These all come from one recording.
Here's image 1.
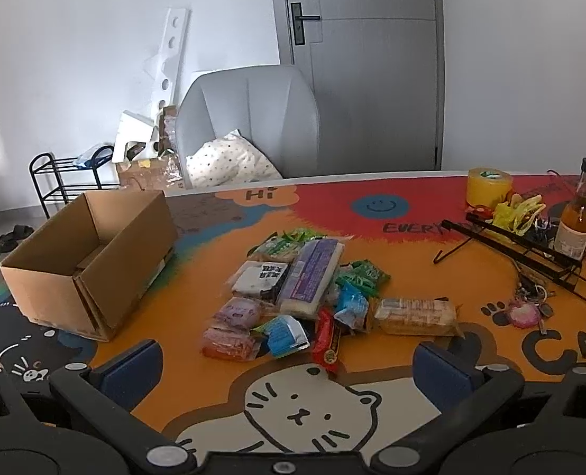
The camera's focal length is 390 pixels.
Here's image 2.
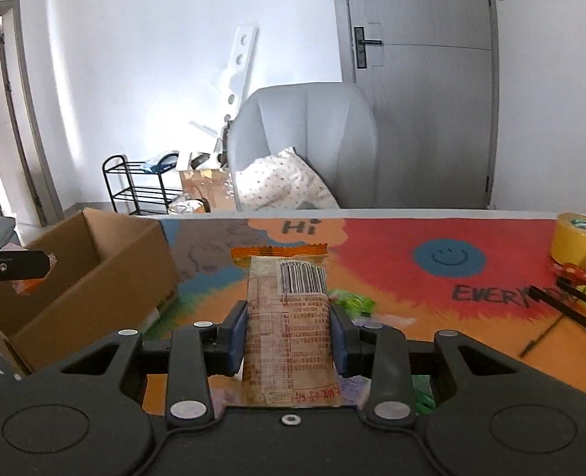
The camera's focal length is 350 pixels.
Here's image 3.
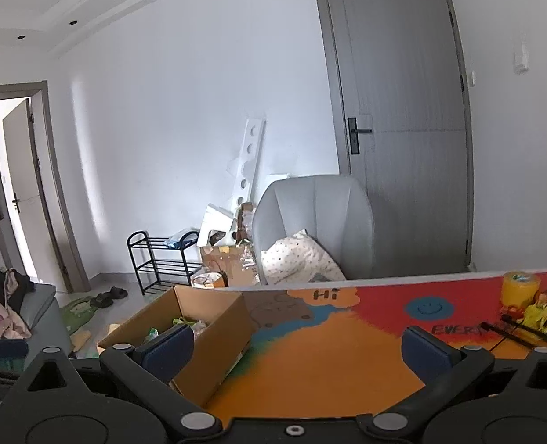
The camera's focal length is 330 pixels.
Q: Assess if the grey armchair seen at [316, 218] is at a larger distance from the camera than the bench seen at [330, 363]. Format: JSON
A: {"answer": true}
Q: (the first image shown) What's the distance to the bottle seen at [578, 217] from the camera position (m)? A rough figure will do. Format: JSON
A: {"answer_m": 0.44}
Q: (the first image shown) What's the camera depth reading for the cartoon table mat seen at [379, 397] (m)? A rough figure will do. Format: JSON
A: {"answer_m": 0.33}
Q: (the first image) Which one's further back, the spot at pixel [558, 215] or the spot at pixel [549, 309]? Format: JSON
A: {"answer": "spot at pixel [558, 215]"}
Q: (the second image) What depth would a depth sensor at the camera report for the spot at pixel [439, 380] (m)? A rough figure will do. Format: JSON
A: {"answer_m": 0.08}
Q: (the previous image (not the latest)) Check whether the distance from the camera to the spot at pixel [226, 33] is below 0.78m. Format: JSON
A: {"answer": false}
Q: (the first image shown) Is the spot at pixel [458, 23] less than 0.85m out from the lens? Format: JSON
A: {"answer": false}
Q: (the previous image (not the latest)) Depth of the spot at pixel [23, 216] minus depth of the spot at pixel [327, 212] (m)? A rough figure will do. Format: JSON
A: {"answer_m": 2.07}
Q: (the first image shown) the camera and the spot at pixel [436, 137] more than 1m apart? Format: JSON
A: {"answer": true}
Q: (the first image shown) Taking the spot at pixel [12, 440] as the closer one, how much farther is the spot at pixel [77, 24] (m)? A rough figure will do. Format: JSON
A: {"answer_m": 1.80}
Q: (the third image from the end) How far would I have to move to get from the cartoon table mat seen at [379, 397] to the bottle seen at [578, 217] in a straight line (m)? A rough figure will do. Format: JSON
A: {"answer_m": 0.37}
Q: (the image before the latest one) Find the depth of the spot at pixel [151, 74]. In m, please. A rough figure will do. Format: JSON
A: {"answer_m": 1.97}
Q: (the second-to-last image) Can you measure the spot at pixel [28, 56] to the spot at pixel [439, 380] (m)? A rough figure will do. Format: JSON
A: {"answer_m": 3.28}
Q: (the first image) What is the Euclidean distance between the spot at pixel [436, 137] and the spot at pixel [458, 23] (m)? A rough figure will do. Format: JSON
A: {"answer_m": 0.73}
